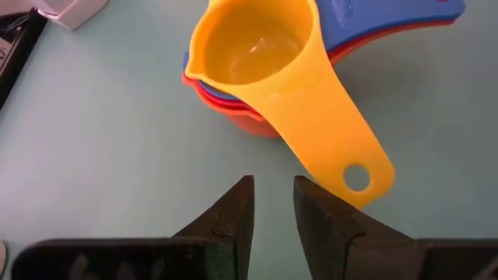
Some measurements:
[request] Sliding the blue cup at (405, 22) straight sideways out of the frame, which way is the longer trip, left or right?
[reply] left
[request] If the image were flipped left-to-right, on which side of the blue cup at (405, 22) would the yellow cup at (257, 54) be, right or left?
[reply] right
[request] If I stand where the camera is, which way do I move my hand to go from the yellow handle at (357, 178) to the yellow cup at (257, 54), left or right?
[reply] left
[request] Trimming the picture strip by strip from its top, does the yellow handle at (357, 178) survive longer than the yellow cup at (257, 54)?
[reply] yes
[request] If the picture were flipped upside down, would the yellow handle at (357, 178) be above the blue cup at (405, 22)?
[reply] yes
